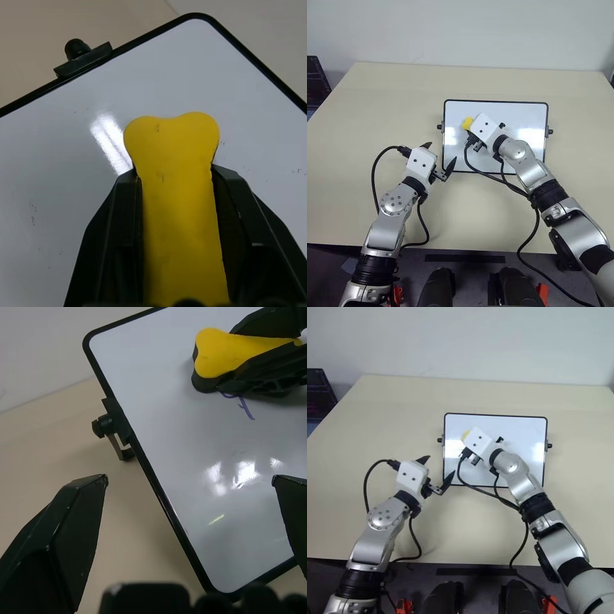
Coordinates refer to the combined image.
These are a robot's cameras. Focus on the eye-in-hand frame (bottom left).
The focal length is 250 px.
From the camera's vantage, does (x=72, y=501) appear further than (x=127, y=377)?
No

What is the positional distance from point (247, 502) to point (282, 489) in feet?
0.13

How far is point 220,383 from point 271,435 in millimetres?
44

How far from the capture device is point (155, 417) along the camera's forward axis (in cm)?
15.7

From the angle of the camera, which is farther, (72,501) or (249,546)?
(249,546)

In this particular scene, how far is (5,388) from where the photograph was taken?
1.436 ft

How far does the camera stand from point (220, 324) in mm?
177

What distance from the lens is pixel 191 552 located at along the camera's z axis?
13.0cm

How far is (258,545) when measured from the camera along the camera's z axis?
12.9cm

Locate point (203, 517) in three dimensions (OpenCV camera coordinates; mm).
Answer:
(27, 31, 135)

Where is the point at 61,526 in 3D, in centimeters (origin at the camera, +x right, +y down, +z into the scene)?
(-2.3, 1.7, 6.5)

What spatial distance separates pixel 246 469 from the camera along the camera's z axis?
142mm

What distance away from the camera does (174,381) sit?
0.539 feet

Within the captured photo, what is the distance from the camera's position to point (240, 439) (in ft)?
0.49

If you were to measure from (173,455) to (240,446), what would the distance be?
0.04m

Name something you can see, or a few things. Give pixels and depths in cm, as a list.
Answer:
- leftover marker stroke (245, 407): 15.6 cm

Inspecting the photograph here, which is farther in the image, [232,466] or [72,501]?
[232,466]

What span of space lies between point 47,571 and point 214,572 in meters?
0.09
